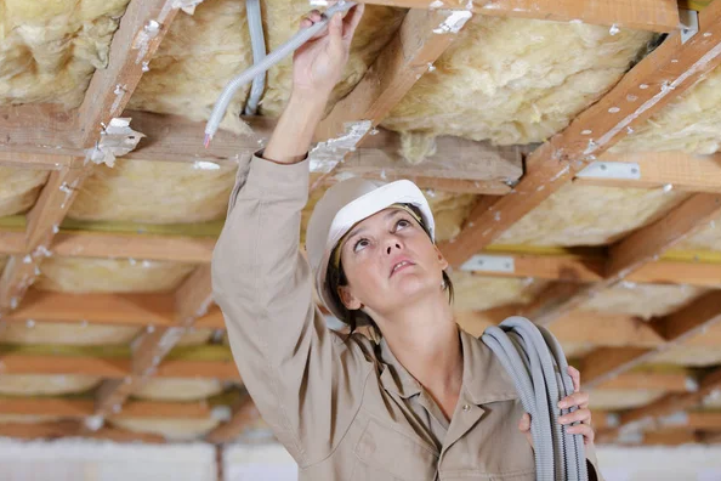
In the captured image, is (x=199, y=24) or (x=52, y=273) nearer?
(x=199, y=24)

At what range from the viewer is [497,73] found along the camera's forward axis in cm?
238

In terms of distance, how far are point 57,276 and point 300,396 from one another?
2.22m

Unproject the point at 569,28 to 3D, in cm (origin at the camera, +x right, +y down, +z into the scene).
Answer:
(48, -48, 222)

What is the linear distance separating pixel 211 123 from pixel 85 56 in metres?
0.61

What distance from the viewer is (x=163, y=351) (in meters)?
4.35

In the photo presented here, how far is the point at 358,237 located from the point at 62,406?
3.85 m

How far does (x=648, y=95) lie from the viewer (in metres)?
2.37

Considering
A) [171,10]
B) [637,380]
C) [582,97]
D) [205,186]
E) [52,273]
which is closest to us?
[171,10]

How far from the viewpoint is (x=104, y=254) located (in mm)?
3256

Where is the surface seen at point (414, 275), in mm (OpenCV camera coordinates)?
(105, 67, 1891)

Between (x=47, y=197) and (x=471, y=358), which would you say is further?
(x=47, y=197)

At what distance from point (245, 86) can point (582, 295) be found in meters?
1.97

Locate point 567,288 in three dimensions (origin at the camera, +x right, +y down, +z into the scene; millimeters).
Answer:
(844, 195, 3981)

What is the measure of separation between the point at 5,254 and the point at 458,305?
1.93 m

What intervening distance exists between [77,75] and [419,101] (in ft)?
2.81

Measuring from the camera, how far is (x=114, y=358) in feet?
15.4

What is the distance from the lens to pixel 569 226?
3.47m

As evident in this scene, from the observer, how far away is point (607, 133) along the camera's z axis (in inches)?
102

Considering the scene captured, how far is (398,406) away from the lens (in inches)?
72.0

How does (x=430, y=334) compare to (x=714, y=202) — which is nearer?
(x=430, y=334)

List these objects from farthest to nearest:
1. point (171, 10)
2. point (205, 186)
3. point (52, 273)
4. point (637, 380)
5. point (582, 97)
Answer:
1. point (637, 380)
2. point (52, 273)
3. point (205, 186)
4. point (582, 97)
5. point (171, 10)

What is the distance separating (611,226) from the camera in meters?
3.49
